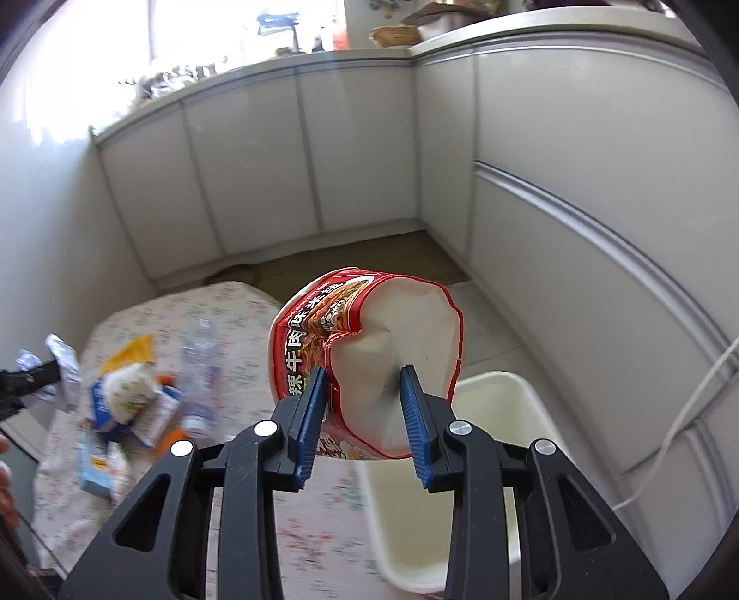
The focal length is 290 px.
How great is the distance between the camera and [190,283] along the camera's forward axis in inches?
41.72

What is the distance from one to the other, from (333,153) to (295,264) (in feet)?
1.44

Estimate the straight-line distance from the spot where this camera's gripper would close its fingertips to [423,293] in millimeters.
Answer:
50

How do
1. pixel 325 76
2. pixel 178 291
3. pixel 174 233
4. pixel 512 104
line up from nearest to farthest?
1. pixel 512 104
2. pixel 325 76
3. pixel 174 233
4. pixel 178 291

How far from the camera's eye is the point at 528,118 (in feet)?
1.28

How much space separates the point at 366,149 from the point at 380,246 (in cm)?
38.1

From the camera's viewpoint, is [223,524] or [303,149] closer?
[223,524]

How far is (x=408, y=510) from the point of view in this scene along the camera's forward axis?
292 mm

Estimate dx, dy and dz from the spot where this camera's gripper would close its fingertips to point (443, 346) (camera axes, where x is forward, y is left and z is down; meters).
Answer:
(0.005, -0.037, -0.017)

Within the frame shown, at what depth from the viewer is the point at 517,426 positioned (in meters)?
0.31

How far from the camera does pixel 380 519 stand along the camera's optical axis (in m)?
0.22

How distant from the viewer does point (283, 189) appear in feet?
3.03

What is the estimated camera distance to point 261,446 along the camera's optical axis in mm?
67

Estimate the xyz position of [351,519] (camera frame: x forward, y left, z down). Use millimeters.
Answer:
(216, 13, 204)

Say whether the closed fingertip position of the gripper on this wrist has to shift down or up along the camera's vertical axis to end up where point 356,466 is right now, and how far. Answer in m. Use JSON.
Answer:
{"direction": "down", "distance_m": 0.130}

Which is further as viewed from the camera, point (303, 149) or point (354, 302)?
point (303, 149)

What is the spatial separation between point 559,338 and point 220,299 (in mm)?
685

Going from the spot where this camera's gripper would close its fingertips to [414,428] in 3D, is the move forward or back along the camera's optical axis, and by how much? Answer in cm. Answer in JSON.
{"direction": "back", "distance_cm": 4.7}

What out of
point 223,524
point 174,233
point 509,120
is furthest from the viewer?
point 174,233

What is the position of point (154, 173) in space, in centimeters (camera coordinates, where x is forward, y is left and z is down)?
(73.2, 75.0, -47.3)

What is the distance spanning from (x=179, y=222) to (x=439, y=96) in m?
1.00

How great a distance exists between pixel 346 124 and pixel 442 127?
32.8cm

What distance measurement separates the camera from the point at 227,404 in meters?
0.33

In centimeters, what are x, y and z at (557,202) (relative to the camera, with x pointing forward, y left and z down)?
(39.8, -34.4, -18.3)

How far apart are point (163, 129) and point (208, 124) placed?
175 millimetres

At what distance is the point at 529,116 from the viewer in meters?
0.39
